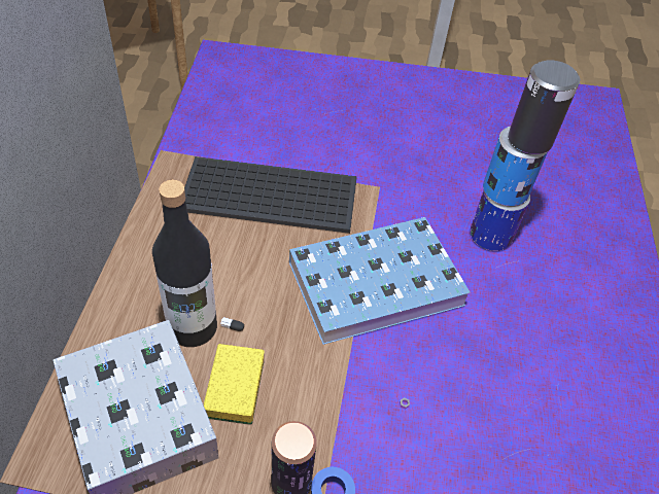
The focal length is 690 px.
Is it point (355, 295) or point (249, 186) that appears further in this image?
point (249, 186)

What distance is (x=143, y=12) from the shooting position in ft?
8.653

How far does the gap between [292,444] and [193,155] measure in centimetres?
66.3

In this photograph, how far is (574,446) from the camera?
0.980m

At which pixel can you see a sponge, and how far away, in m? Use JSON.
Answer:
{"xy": [234, 384], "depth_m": 0.963}

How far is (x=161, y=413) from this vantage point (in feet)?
2.921

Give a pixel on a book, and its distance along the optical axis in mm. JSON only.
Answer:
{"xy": [376, 279], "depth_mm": 1091}

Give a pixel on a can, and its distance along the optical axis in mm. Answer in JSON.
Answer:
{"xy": [495, 223], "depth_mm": 1142}

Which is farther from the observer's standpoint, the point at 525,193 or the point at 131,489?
the point at 525,193

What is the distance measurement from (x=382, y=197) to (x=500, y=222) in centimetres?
22.5

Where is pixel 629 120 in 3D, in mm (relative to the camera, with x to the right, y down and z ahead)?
(1014, -427, 2404)

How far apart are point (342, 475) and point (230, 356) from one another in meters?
0.229

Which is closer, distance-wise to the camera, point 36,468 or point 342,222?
point 36,468

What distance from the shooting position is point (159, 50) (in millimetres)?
2490

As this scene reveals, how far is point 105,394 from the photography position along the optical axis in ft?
2.954

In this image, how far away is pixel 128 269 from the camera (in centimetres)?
111.3

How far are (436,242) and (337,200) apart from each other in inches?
7.52

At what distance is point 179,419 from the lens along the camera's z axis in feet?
2.909

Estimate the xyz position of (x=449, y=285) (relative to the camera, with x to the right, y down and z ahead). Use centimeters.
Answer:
(18.7, 6.0, 109.4)

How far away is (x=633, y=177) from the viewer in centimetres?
133.6
